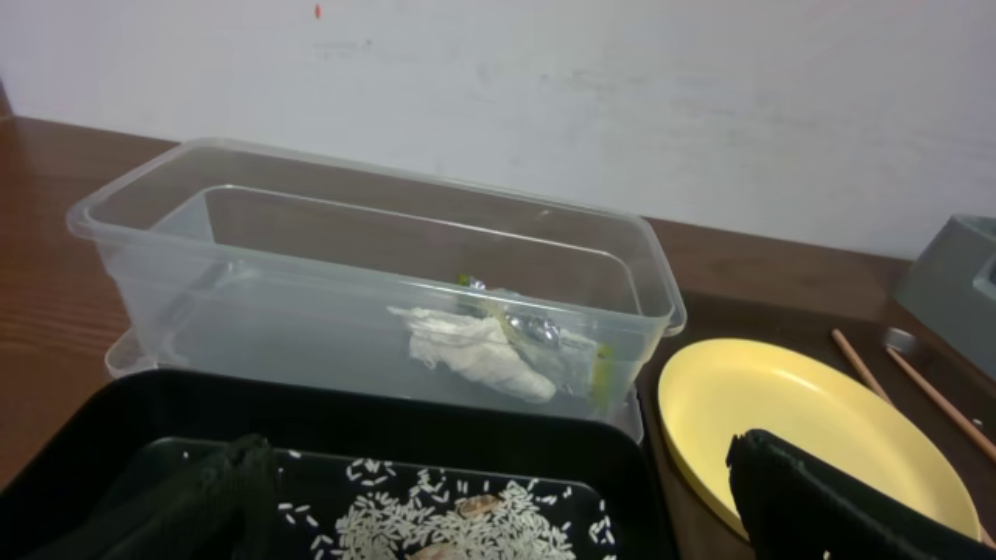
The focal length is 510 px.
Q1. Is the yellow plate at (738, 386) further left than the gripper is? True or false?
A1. False

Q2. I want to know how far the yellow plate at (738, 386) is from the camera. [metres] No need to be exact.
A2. 0.37 m

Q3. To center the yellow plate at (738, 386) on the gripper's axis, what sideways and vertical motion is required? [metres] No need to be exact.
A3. Right by 0.17 m, down by 0.16 m

